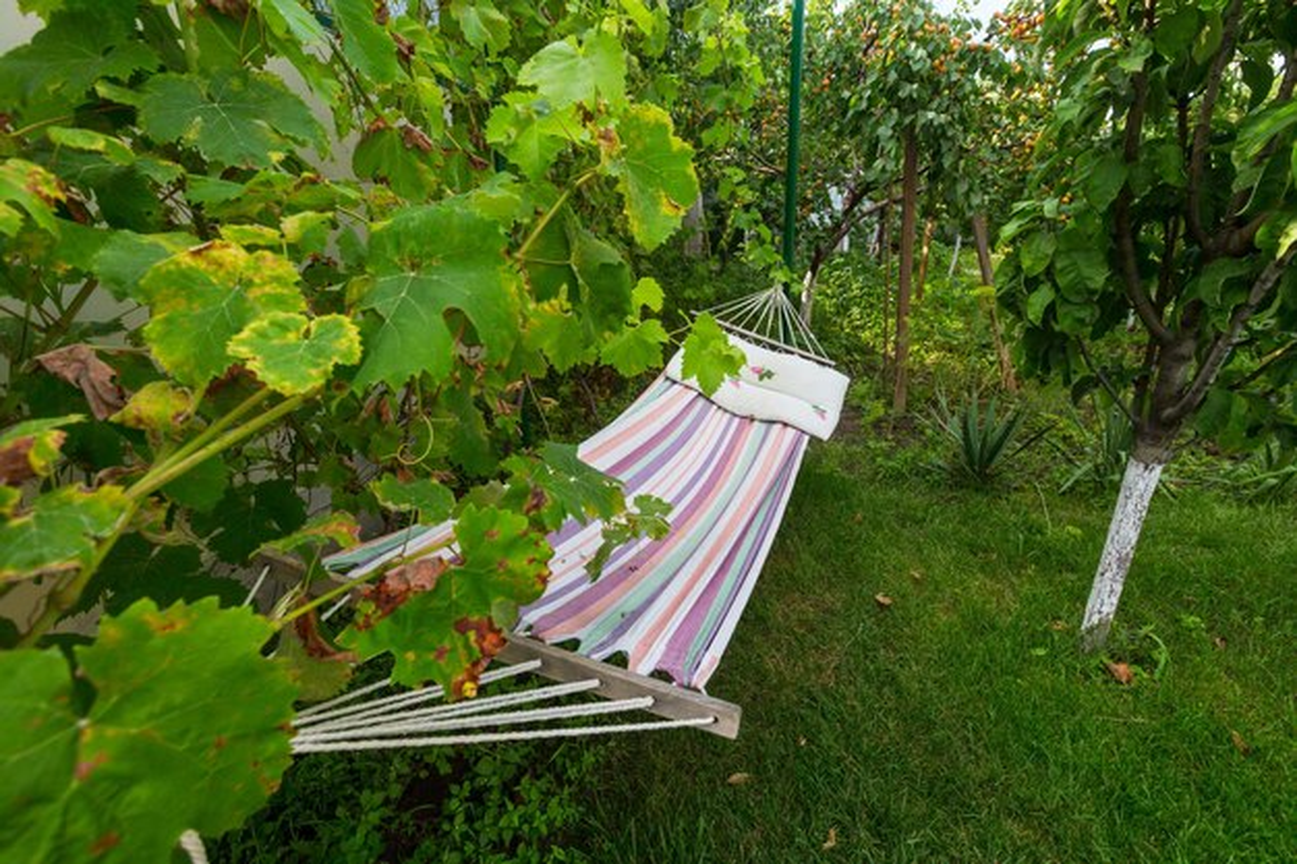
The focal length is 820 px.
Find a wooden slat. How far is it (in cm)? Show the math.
Location: (626, 684)
Endpoints: (506, 647), (738, 722)
Size in the image = √((738 - 506)² + (722 - 647)²) = 244 px
Actual size ≈ 32.1 cm
Depth = focal length × actual size / size in the image = 820 × 32.1 / 244 = 107.9 cm
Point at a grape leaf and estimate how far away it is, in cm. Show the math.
Location: (460, 603)
Endpoints: (392, 670), (533, 531)
Size in the image = √((533 - 392)² + (670 - 531)²) = 198 px
Actual size ≈ 16.7 cm
Depth = focal length × actual size / size in the image = 820 × 16.7 / 198 = 69.2 cm
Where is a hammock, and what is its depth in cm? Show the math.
Location: (643, 574)
Endpoints: (295, 749), (842, 376)
Size in the image = √((842 - 295)² + (749 - 376)²) = 662 px
Actual size ≈ 120.5 cm
Depth = focal length × actual size / size in the image = 820 × 120.5 / 662 = 149.3 cm
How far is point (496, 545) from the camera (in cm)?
69.7
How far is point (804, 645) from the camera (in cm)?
174.2
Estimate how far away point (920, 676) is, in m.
1.62
